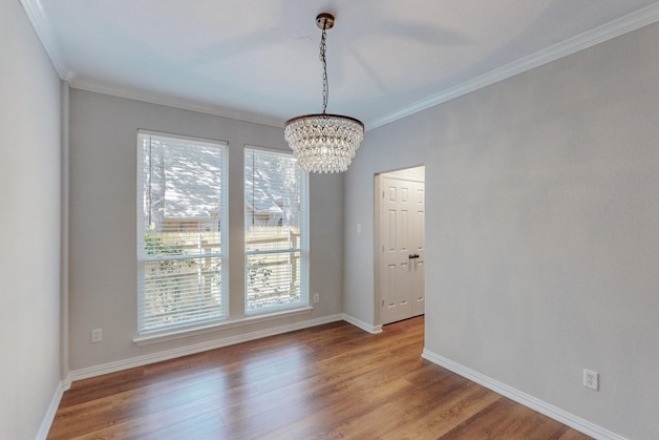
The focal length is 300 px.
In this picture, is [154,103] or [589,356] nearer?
[589,356]

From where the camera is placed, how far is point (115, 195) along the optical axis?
288cm

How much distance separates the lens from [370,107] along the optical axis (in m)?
3.40

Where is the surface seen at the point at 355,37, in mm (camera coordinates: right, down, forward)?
(178, -1255, 2083)

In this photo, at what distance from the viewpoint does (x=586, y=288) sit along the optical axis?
2.06 meters

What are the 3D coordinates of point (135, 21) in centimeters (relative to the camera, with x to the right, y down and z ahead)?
(-123, -126, 194)

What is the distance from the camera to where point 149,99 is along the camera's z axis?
3029 millimetres

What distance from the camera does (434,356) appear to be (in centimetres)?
308

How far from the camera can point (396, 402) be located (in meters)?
2.39

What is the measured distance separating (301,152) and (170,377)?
243cm

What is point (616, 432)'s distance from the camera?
6.32 ft

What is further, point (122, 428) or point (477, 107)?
point (477, 107)

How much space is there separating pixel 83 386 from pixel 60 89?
100 inches

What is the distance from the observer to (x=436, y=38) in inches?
82.3

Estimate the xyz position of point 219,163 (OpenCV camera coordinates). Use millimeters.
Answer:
(-1239, -640, 3443)

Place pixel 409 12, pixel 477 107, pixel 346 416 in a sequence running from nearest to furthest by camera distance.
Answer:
pixel 409 12
pixel 346 416
pixel 477 107

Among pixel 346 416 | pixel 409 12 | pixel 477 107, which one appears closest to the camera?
pixel 409 12

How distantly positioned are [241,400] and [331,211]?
2.49 meters

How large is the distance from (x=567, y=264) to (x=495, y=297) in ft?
2.03

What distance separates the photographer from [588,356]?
6.72 feet

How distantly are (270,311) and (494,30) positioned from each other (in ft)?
11.5

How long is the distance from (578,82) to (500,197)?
94 centimetres

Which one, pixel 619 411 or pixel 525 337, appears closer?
pixel 619 411
